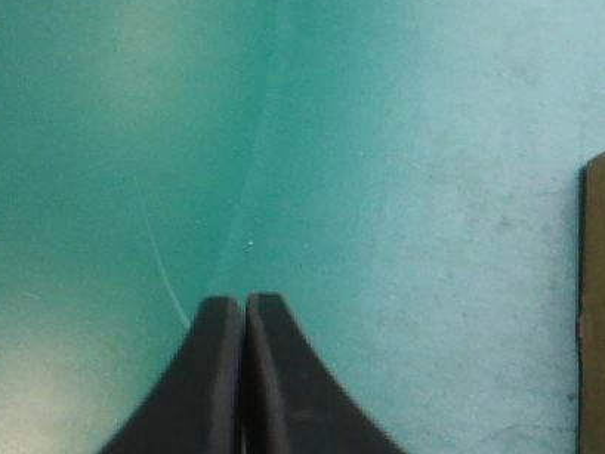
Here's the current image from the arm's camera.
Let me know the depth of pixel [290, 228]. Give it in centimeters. 35.6 cm
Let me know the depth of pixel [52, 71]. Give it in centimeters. 38.2 cm
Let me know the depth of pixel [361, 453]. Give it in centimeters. 7.7 cm
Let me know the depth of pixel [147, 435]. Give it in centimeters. 7.8 cm
